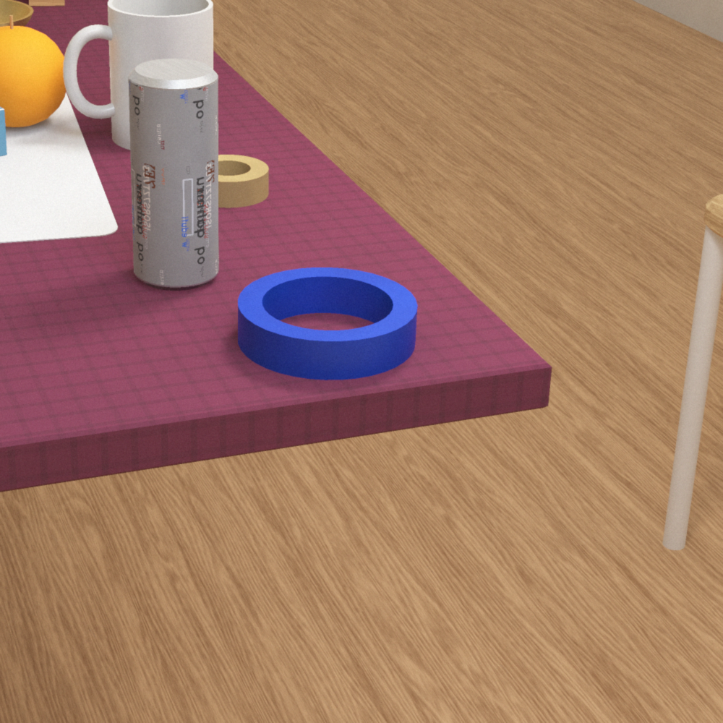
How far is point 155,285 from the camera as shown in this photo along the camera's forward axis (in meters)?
1.022

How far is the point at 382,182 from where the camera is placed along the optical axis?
10.655 feet

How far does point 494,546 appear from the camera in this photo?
6.805 feet

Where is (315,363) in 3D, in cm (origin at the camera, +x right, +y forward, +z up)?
(-2.5, 91.8, -0.1)

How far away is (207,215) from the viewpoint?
1010 mm

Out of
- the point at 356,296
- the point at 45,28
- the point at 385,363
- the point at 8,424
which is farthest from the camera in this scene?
the point at 45,28

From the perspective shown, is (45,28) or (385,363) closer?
(385,363)

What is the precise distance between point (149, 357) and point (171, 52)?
35.9 centimetres

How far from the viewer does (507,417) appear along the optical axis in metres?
2.384

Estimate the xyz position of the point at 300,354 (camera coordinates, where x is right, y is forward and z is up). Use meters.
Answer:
(-0.034, 0.917, 0.004)

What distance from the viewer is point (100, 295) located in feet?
3.328

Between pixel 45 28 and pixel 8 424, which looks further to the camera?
pixel 45 28

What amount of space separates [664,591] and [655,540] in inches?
4.49

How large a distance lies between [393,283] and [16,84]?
415 mm

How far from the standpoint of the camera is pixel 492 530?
210.8 centimetres

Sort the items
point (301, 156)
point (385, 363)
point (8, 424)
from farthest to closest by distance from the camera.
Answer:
1. point (301, 156)
2. point (385, 363)
3. point (8, 424)

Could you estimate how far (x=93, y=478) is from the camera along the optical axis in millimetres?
2188

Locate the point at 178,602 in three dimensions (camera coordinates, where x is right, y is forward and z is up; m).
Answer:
(-0.215, 1.940, -0.282)

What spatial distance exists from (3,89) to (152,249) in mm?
308

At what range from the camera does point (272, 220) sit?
113.7 cm

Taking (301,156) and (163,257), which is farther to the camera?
(301,156)

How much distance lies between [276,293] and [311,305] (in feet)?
0.094

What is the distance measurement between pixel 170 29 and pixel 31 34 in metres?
0.125
